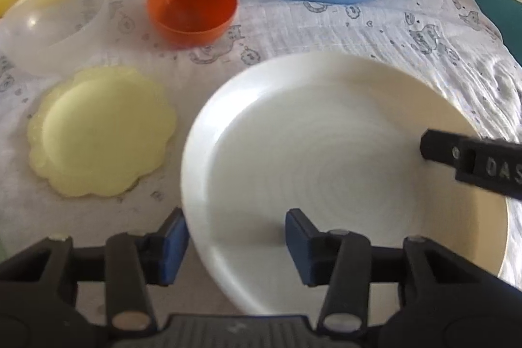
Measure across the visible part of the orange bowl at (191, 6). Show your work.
Real size ≈ 6.5 cm
Edges: (145, 9), (237, 9)
Size in the image = 237 - 145 = 92 px
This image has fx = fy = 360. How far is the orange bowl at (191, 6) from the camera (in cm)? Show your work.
Distance = focal length × real size / size in the image = 360 × 6.5 / 92 = 25.4 cm
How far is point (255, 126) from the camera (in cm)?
19.3
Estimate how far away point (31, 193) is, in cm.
18.7
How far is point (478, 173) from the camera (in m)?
0.122
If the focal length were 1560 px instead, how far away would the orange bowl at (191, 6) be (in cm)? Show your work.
Distance = focal length × real size / size in the image = 1560 × 6.5 / 92 = 110.2 cm
